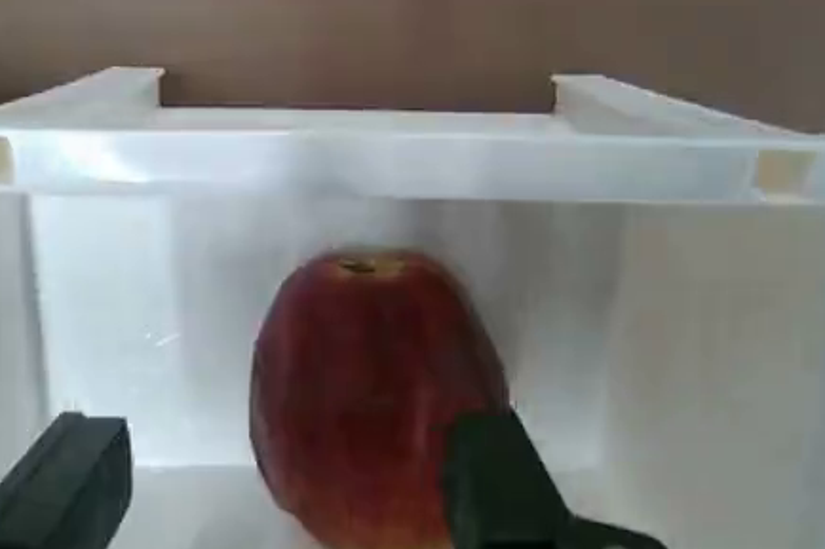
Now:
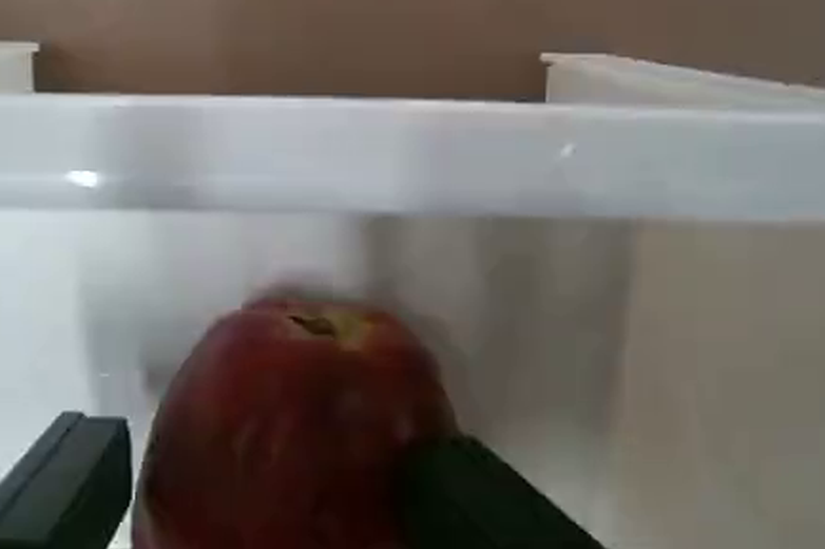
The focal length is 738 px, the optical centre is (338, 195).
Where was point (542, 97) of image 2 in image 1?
[553, 104]
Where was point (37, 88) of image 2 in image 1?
[162, 103]
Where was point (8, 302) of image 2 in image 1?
[133, 264]
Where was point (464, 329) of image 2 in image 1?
[490, 286]
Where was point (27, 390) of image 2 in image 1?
[146, 332]
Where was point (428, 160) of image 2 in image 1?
[481, 166]
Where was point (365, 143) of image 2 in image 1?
[445, 156]
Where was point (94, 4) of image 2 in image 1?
[206, 33]
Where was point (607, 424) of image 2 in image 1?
[603, 363]
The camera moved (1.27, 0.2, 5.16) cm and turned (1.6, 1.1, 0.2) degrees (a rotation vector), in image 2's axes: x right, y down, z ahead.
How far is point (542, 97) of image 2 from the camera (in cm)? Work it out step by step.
In image 1: (553, 104)
Lens distortion: small
With the camera's turn undone = (553, 104) rotated by (-1.6, -1.1, -0.2) degrees = (537, 125)
Shift in y = 125 − 97 = 28 px
Pixels from centre = 125 − 195 = -70 px
Depth = (focal length × move down − pixels from centre × move ahead) ÷ shift = (738 × 0.2 − (-70) × 5.16) ÷ 28 = (147.6 − (-361.2)) ÷ 28 = 508.8 ÷ 28 = 18.2 cm
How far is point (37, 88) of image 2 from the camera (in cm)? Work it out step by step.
In image 1: (162, 103)
Lens distortion: small
With the camera's turn undone = (162, 103) rotated by (-1.6, -1.1, -0.2) degrees = (147, 124)
Shift in x = 147 − 37 = 110 px
Pixels from centre = 147 − 338 = -191 px
Depth = (focal length × move right − pixels from centre × move ahead) ÷ shift = (738 × 1.27 − (-191) × 5.16) ÷ 110 = (937.26 − (-985.56)) ÷ 110 = 1922.82 ÷ 110 = 17.5 cm
